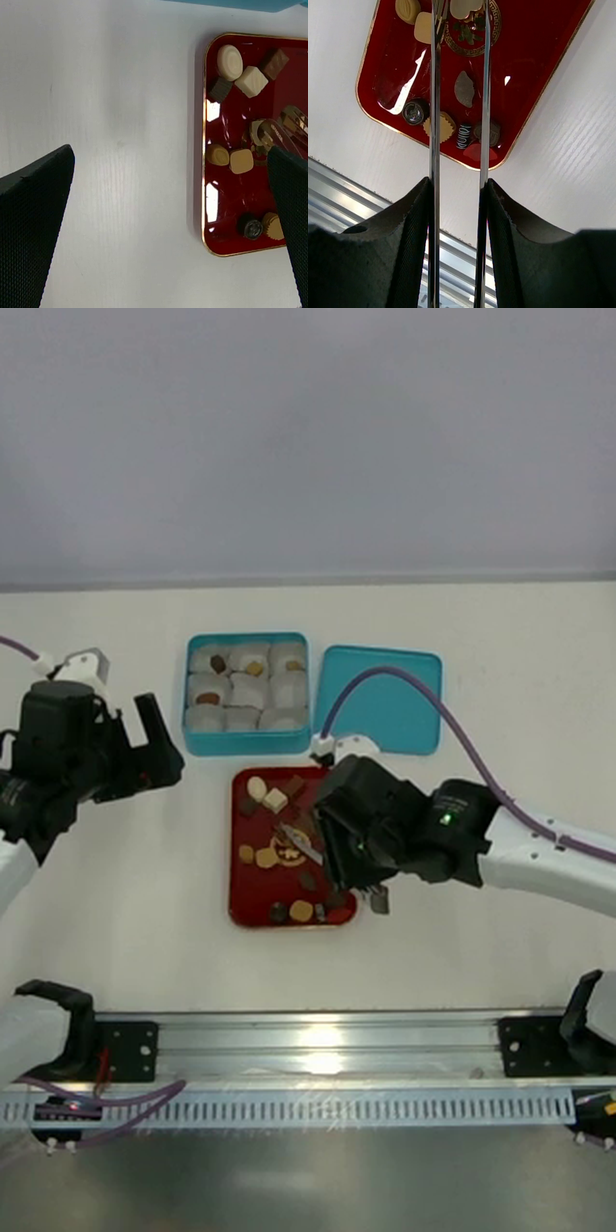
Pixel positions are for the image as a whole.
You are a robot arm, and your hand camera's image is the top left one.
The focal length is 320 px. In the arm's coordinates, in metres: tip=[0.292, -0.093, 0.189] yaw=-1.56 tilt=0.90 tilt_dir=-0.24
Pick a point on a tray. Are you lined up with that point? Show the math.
Tray: pixel (306, 82)
Where the gripper would land if it went straight down: (118, 130)
Offset right in the picture ≈ 0.223 m
Offset up in the picture ≈ 0.055 m
Picture right, in the arm's axes = (cos(yaw), sin(yaw)) = (cos(-1.56), sin(-1.56)) = (0.011, -1.000)
Picture up, in the arm's axes = (-sin(yaw), cos(yaw)) = (1.000, 0.011)
Move = offset right × picture right + offset up × picture up = 0.223 × (0.011, -1.000) + 0.055 × (1.000, 0.011) = (0.057, -0.222) m
Target = tip + move = (0.292, -0.093) + (0.057, -0.222) = (0.349, -0.315) m
Length of the move = √(0.057² + (-0.222)²) = 0.229 m
Lined up (within 0.02 m)? 0.229 ≥ 0.02, so no
